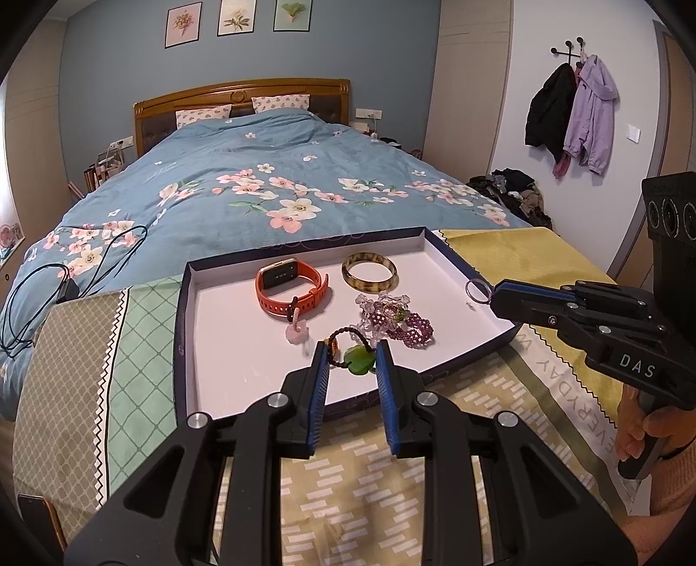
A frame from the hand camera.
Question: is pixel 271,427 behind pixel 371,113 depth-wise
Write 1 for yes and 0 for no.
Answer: 0

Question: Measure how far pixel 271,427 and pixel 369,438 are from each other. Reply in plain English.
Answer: 0.12 m

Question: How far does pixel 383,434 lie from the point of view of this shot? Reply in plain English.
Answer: Approximately 0.17 m.

